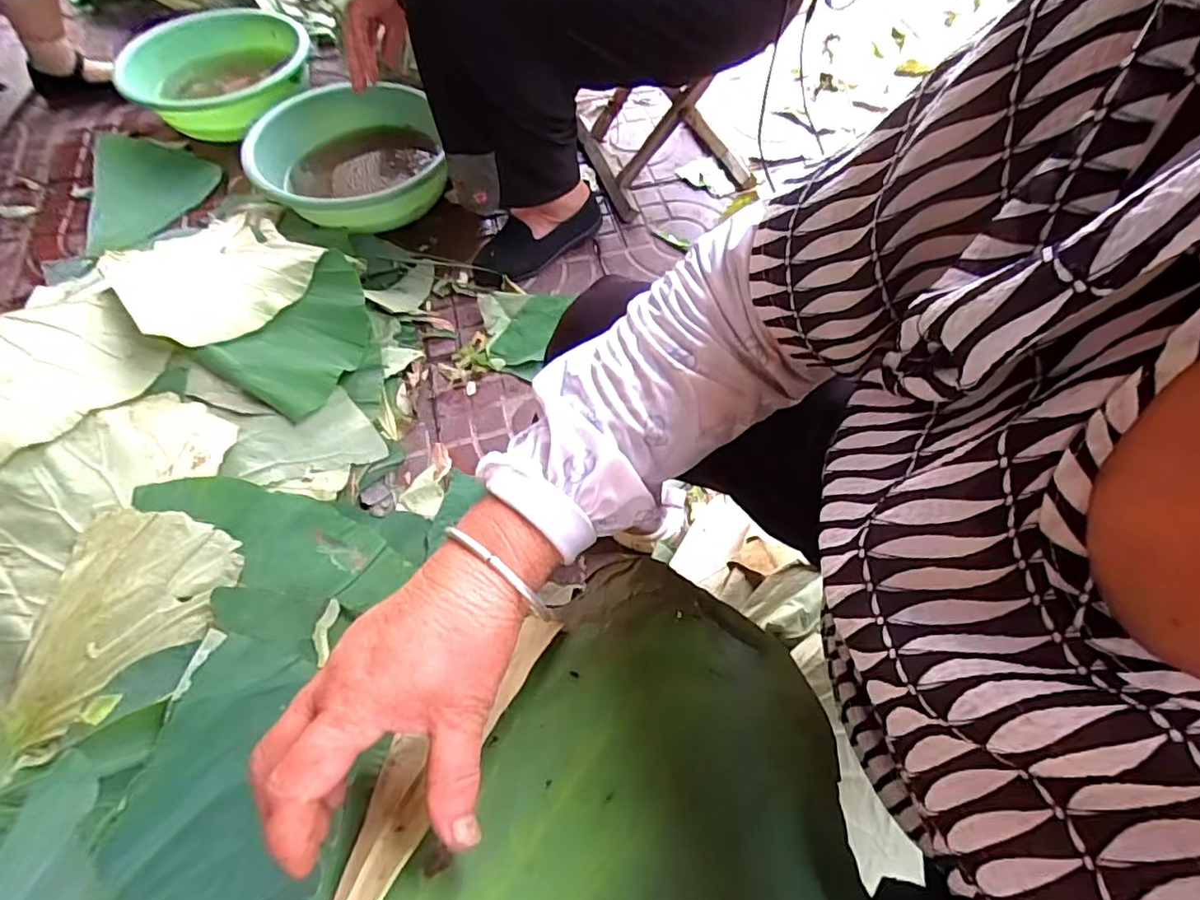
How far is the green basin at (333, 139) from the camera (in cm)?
104.3
